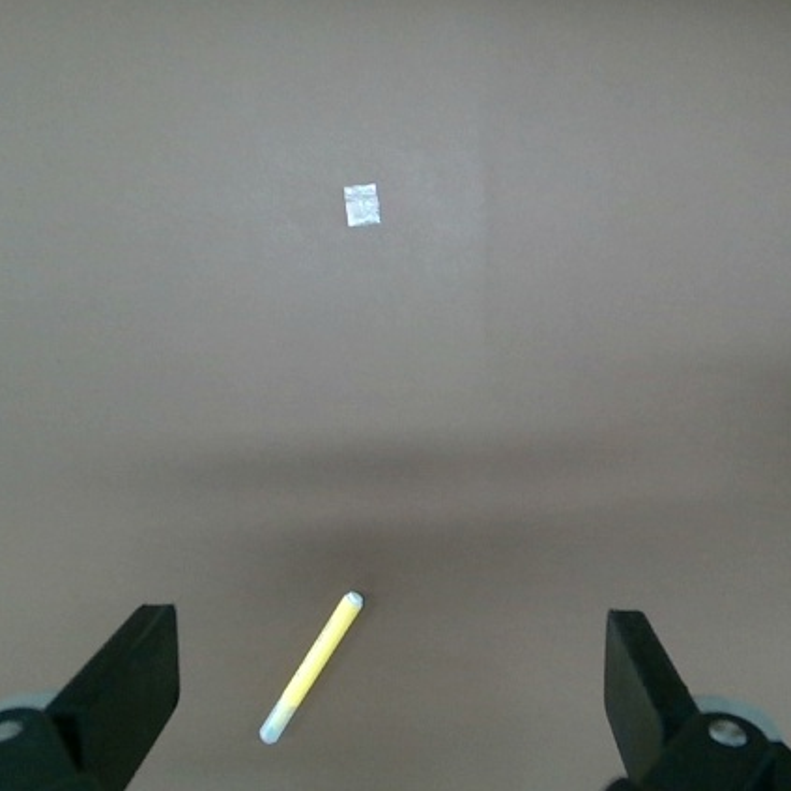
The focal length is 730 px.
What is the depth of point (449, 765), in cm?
57.5
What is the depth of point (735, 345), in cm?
56.4
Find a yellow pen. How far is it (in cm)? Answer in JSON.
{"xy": [313, 666], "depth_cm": 55.3}
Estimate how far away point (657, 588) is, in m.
0.574
